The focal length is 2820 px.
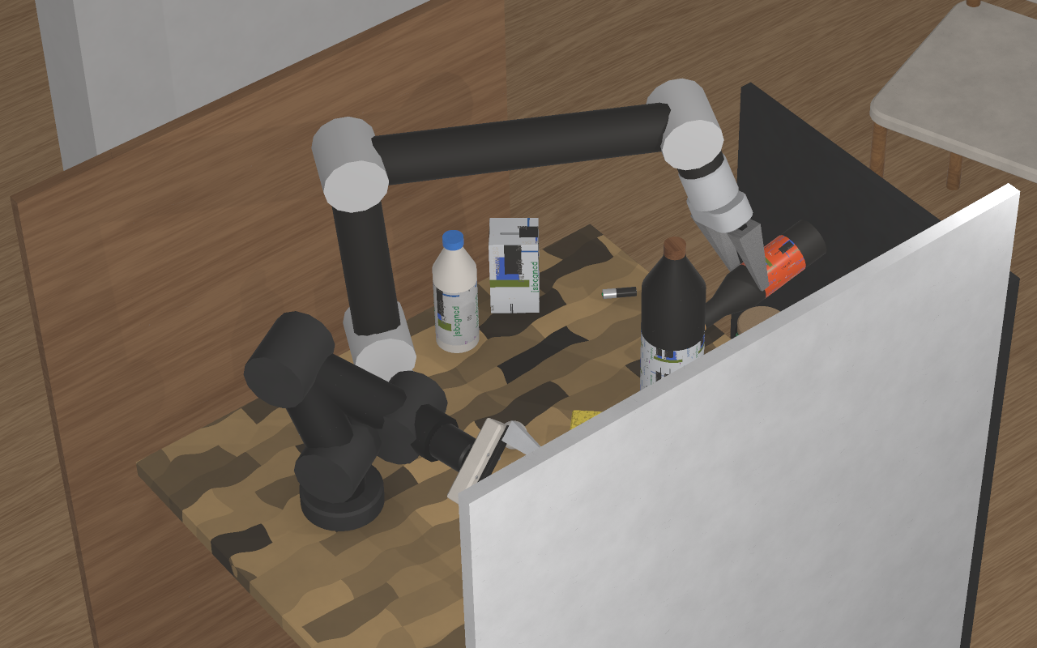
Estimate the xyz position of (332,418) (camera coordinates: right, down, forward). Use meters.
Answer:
(-0.247, 0.125, 3.746)

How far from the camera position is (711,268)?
5568mm

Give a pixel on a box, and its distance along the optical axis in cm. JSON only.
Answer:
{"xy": [514, 265], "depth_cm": 408.2}

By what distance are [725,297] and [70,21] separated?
1.56 metres

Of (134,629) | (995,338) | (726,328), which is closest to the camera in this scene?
(995,338)

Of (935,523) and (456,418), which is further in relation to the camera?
(456,418)

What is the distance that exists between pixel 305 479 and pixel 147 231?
0.48m

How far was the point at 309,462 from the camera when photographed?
3.77 m

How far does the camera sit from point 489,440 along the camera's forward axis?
374.7 centimetres

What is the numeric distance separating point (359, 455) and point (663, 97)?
64.1 cm

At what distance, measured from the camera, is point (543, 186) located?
5762 mm

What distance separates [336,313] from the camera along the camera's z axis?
438.1cm

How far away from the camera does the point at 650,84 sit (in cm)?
600.2

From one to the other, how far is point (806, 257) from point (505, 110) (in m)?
0.61

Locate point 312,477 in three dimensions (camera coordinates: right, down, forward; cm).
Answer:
(-27.7, 20.6, 378.4)

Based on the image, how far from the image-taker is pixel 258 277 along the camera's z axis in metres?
4.22

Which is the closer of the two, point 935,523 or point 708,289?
point 935,523

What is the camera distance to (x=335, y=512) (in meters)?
3.81
